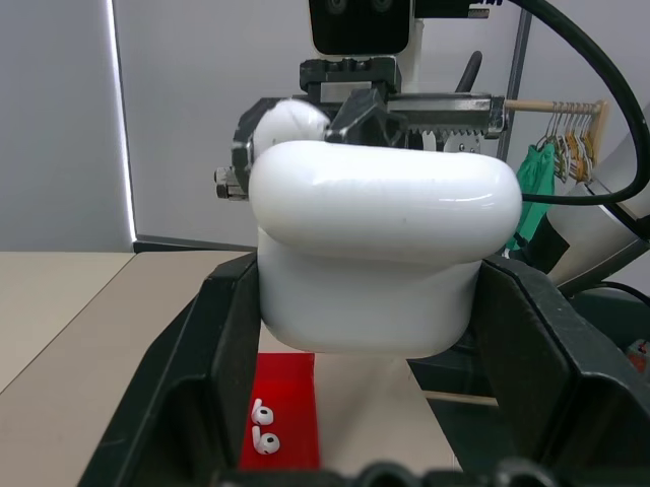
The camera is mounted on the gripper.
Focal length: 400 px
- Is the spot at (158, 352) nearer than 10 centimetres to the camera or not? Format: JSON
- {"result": true}
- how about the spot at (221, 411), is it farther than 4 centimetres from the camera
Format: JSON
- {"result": true}
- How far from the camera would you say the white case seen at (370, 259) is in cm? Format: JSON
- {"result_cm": 7.8}
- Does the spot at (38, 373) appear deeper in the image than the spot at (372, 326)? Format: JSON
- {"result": true}
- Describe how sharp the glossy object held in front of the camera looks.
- Mostly sharp and clear
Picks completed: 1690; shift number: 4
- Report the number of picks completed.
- 1690 picks
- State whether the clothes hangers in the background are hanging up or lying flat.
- The hangers are hanging up on a rail.
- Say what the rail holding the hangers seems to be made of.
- The rail seems to be made of wood.
